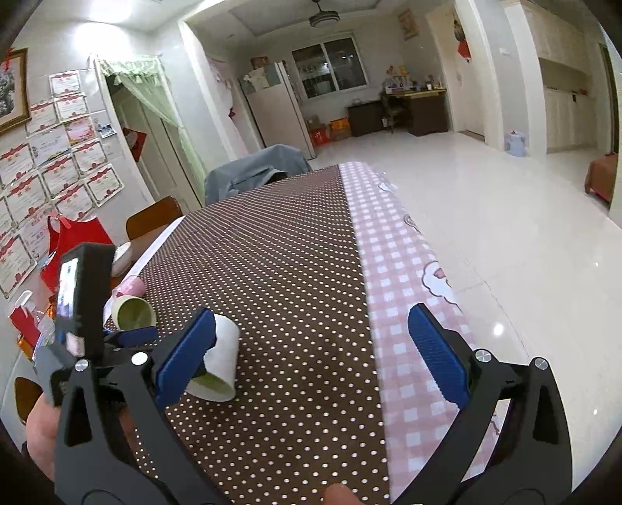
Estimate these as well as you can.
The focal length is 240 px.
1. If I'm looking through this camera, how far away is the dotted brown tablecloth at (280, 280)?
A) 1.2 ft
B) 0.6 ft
A) 1.2 ft
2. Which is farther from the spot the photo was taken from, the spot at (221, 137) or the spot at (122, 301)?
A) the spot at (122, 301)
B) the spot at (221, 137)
B) the spot at (221, 137)
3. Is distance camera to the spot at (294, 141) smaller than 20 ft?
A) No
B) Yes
B) Yes
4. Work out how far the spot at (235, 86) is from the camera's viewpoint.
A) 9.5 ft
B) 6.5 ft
A) 9.5 ft
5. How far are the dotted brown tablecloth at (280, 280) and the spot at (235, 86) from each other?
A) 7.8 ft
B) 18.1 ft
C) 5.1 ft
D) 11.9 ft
D) 11.9 ft
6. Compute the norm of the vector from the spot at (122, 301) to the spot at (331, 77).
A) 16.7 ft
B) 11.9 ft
A) 16.7 ft
